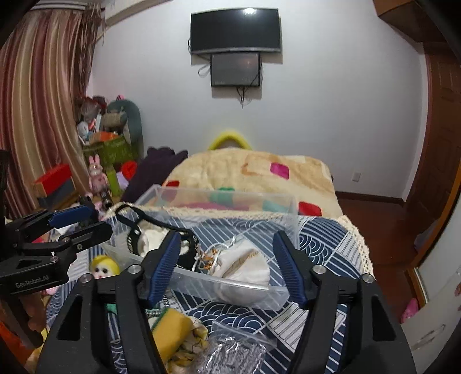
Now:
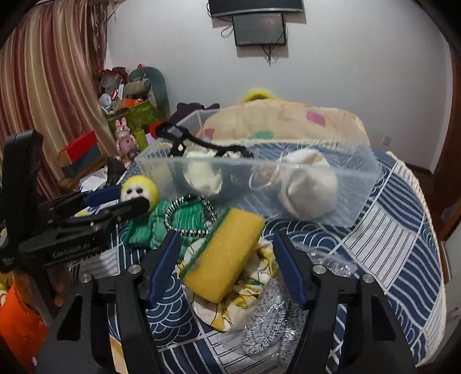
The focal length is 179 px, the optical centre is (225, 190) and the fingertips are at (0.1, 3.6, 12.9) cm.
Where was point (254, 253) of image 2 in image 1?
[190, 332]
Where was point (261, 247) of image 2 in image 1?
[195, 328]
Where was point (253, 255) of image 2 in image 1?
[189, 333]
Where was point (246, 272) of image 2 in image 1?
[184, 345]
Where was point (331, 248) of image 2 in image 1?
[256, 329]
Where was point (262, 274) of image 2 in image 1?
[196, 347]
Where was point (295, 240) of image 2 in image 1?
[225, 322]
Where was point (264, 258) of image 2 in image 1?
[197, 336]
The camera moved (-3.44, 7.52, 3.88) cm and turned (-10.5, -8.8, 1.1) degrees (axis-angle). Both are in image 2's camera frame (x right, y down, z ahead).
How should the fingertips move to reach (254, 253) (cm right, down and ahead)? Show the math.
Same point in image 1: (190, 332)
Lens distortion: too large to triangulate
Depth by eye ~ 13.9 cm
Right of the camera ~ 2.4 cm
Down from the camera ~ 5.1 cm
From the fingertips = (right, down, depth) - fingertips = (2.4, 5.1, 13.9) - (0.1, 3.6, 12.9) = (2.3, 1.5, 1.0) cm
If I closed now, would that point be between the fingertips? maybe
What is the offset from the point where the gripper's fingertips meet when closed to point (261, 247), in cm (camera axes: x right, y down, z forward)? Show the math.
Same point in image 1: (195, 328)
Lens distortion: too large to triangulate
Depth by eye ~ 14.2 cm
Right of the camera ~ 3.0 cm
Down from the camera ~ 4.8 cm
From the fingertips = (right, down, depth) - fingertips = (3.0, 4.8, 14.2) - (0.1, 3.6, 12.9) = (2.9, 1.2, 1.3) cm
If I closed now, would that point be between the fingertips? maybe
